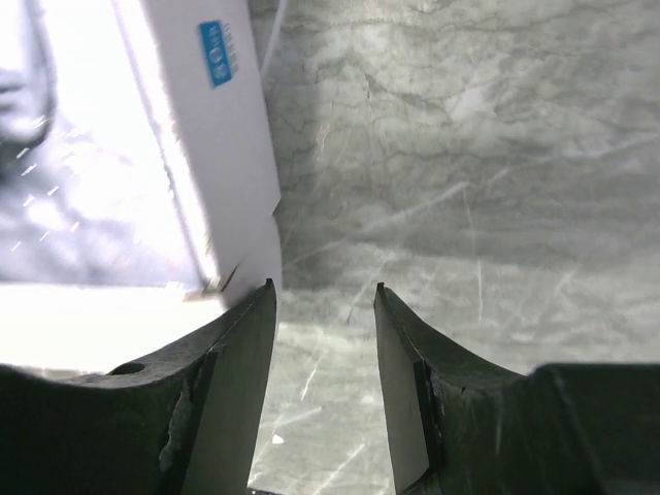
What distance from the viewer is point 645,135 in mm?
131

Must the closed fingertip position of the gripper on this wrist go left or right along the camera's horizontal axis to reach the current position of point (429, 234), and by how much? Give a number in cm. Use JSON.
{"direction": "right", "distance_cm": 4.3}

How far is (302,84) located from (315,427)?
202 mm

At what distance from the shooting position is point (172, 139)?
9.6 cm

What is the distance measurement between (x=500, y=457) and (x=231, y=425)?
0.220 ft

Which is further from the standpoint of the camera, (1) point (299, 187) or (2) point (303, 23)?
(1) point (299, 187)

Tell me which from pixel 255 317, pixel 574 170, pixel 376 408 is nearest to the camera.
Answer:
pixel 255 317

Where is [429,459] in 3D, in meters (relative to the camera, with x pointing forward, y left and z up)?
(0.063, -0.014, -0.033)

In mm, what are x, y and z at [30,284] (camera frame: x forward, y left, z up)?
(131, 100, -13)

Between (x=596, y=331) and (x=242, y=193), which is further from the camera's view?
(x=596, y=331)

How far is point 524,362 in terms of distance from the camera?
19.2 centimetres

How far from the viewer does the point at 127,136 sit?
0.097m

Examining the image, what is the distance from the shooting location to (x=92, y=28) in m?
0.082

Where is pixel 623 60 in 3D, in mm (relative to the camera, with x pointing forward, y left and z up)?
(121, -87, 56)

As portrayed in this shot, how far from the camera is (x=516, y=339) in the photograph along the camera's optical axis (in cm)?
18.6

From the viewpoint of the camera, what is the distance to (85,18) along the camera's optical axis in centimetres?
8.1

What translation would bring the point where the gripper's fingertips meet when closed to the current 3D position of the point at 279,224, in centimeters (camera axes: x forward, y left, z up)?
(2.6, 2.0, 2.8)

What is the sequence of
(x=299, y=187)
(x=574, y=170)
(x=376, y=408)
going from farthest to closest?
(x=376, y=408) > (x=299, y=187) > (x=574, y=170)

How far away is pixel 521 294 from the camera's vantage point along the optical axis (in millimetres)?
172

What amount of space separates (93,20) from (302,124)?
0.256 feet

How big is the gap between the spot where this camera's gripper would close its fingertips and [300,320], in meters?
0.060

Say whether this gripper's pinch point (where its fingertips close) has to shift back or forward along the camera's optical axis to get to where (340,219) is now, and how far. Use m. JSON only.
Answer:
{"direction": "forward", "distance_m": 0.020}

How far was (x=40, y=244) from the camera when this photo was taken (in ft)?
0.396

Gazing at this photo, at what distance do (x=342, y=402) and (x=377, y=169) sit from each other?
0.144 m

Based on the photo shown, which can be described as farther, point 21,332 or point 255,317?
point 21,332

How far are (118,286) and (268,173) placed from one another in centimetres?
6.3

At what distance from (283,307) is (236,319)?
0.094m
